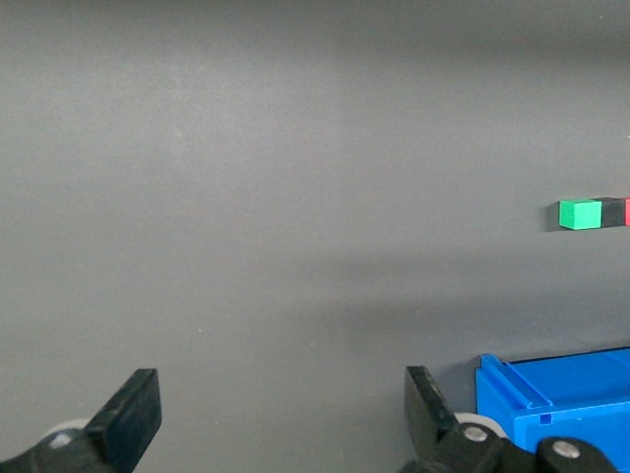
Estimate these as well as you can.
Input: What is the depth value of point (x=475, y=315)? A rough figure will do.
Output: 60 centimetres
Input: Is point (x=415, y=145) less than 70 centimetres away from where the picture was taken? (Y/N)
Output: Y
Input: What depth does the camera see point (x=435, y=368) at? A rough figure will do.
Output: 61 centimetres
Input: What distance is there between point (x=415, y=145) and point (x=298, y=194)? A rough figure will do.
Output: 17 centimetres
Input: Tell me how far into the scene point (x=608, y=92) sits, measured from the camera. A rough figure will do.
Output: 57 centimetres
